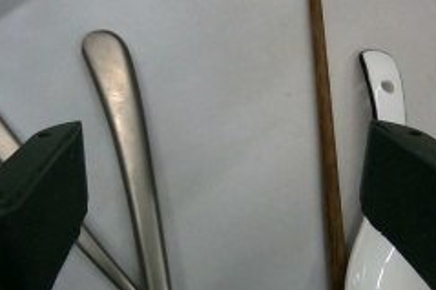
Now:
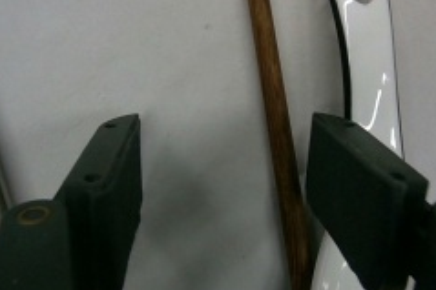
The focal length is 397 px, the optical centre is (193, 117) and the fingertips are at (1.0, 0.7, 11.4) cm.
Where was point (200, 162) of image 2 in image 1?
[275, 180]
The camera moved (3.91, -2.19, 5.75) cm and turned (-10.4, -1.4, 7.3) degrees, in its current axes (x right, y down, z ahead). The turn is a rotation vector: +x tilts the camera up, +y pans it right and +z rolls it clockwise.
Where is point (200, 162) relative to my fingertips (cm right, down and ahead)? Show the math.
Same point in image 1: (275, 180)
Lens distortion: small
Without the rotation = (275, 180) rotated by (10.4, 1.4, -7.3) degrees = (287, 96)
Parallax in x = 287 − 200 = 87 px
Pixels from centre = 287 − 193 = 94 px
Depth = (focal length × move right − pixels from centre × move ahead) ÷ parallax = (397 × 3.91 − 94 × 5.75) ÷ 87 = (1552.27 − 540.5) ÷ 87 = 1011.77 ÷ 87 = 11.6 cm
Right of the camera = (x − centre x) × depth ÷ focal length = (200 − 193) × 11.6 ÷ 397 = 0.2 cm
Down from the camera = (y − centre y) × depth ÷ focal length = (162 − 117) × 11.6 ÷ 397 = 1.3 cm
From the fingertips = (right, down, depth) − fingertips = (0.2, 1.3, 11.6) − (1.0, 0.7, 11.4) = (-0.8, 0.6, 0.2) cm
If I closed now, would that point be between the fingertips? yes
